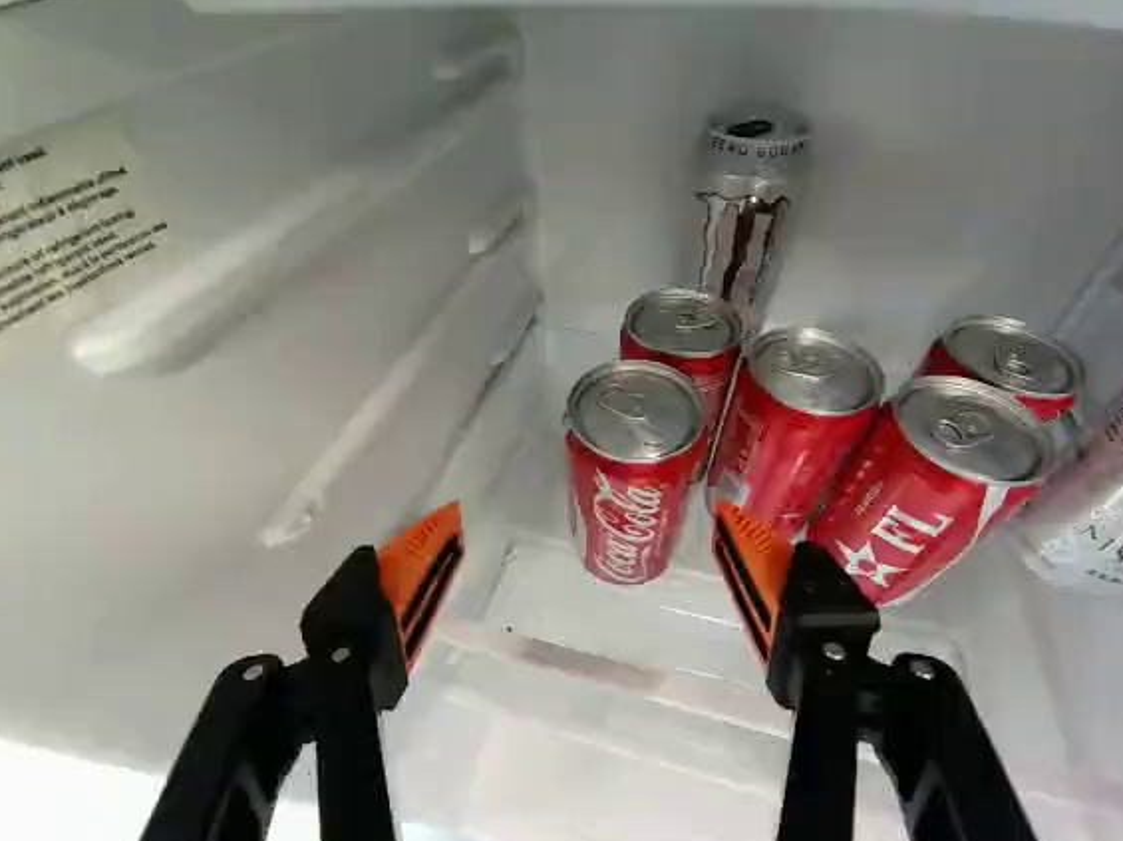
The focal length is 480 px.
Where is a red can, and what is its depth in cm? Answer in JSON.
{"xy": [955, 454], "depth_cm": 16.6}
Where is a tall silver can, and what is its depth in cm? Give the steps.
Position in the image: (748, 191)
Edge pixels: (700, 206), (786, 221)
Span in the image = √((786 - 700)² + (221 - 206)²) = 87 px
True span ≈ 4.7 cm
Depth = focal length × true span / span in the image = 480 × 4.7 / 87 = 25.9 cm
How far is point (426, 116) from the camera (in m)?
0.214
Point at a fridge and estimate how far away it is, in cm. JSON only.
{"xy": [380, 175], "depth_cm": 19.4}
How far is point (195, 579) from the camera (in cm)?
14.9
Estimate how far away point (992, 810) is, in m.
0.083
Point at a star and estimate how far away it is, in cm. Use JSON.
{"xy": [863, 553], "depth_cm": 20.8}
